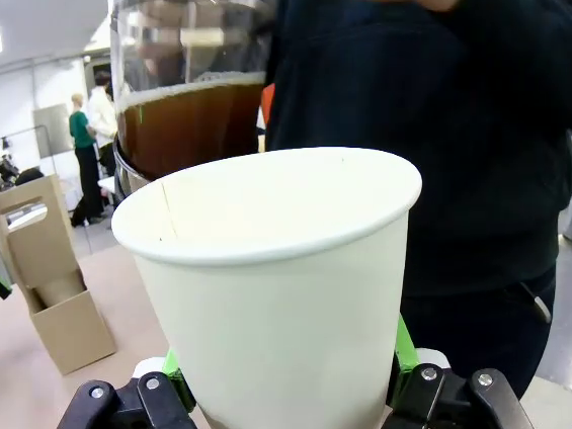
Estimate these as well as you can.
How much more distant from the viewpoint is the point at <6, 5> than the point at <141, 346>? Give it in cm. Answer in a sentence.
That's about 192.9 centimeters.
So how far away from us is the point at <84, 236> in this picture? Give it in cm. Answer in a sentence.
It's about 359.8 centimeters away.
Find the distance between the point at <232, 342> and the camera. Give it in cm. Tell me briefly.
Looks like 7.4 centimeters.
Compute the norm of the vector from the point at <6, 5> to the point at <3, 130>. Give it in cm. Tell me briefly.
About 294.5 centimeters, straight-line.
Which one is closer up, the point at <511, 217> or the point at <3, 130>? Answer in a sentence.
It's the point at <511, 217>.
